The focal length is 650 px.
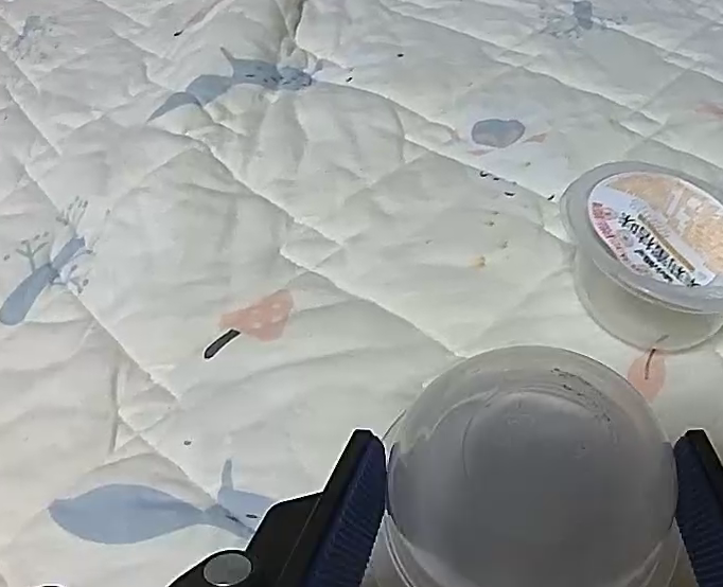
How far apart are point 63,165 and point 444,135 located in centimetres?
17.2

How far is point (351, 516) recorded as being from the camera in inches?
3.96

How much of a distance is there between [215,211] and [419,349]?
9.4cm

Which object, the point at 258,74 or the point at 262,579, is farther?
the point at 258,74

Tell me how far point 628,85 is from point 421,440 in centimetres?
22.9

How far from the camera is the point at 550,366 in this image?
147 mm

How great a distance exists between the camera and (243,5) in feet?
1.025

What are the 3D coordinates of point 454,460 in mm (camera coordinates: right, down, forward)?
(19, 36, 136)

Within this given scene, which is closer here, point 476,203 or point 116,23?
point 476,203

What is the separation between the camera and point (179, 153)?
254mm

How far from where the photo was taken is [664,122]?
0.266m

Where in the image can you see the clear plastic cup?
(531, 501)

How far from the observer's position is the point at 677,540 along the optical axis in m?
0.120

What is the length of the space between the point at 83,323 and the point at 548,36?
0.265m

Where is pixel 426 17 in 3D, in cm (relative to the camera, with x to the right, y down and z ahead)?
(3.0, -15.0, 33.2)

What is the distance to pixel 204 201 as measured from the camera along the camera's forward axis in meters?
0.240

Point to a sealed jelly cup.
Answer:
[669,249]

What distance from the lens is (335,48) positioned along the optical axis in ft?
1.025

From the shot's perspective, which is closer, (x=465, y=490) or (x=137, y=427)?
(x=465, y=490)
